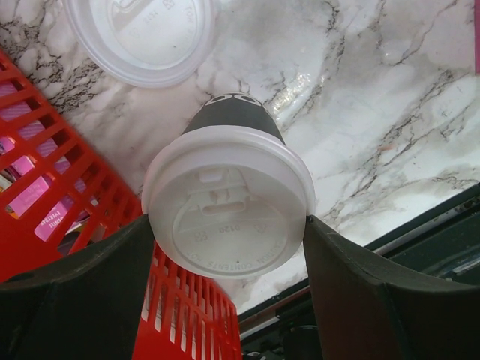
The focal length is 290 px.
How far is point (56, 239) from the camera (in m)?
0.17
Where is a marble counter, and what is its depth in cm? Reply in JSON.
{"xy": [375, 112], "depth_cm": 23.3}
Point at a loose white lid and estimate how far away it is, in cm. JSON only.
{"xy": [142, 34], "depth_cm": 20.2}
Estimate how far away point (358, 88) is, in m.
0.22
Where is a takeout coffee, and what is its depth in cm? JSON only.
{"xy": [225, 225], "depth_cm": 14.3}
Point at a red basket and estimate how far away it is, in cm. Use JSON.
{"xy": [45, 150], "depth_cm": 19.6}
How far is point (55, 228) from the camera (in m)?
0.17
